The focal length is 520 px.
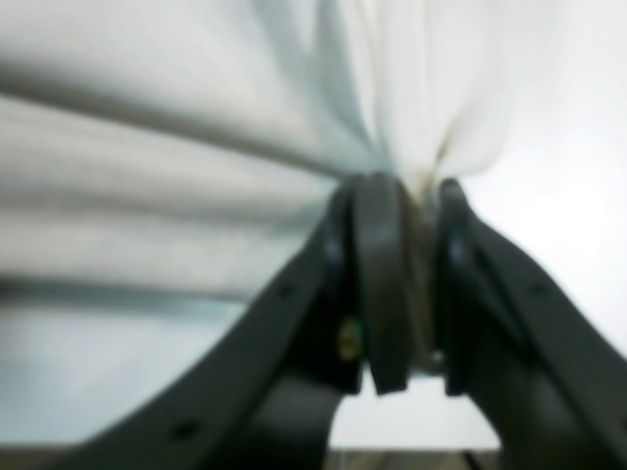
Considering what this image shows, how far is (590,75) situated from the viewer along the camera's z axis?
0.156 meters

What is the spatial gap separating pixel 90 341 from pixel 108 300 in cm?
1.3

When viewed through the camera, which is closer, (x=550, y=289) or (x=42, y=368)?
(x=550, y=289)

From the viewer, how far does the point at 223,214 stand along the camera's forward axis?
0.481ft

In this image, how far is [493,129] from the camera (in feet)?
0.508

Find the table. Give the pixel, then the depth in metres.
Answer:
(614, 147), 0.164 metres

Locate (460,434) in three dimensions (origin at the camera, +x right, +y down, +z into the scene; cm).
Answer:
(5.7, 7.8, 19.2)

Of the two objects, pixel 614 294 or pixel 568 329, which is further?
pixel 614 294

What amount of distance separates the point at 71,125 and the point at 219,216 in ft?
0.129

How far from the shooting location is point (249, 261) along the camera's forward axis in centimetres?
15.1

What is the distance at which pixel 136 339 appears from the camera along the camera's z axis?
0.158 m

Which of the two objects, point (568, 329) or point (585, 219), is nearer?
point (568, 329)

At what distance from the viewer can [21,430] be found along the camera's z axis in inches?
6.33

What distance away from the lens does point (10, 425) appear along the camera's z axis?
0.160m

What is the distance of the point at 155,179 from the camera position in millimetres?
142

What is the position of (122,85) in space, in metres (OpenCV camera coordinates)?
(-0.044, -0.035, 0.135)

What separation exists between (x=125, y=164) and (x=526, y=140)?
0.116 m

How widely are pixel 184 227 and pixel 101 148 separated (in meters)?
0.027
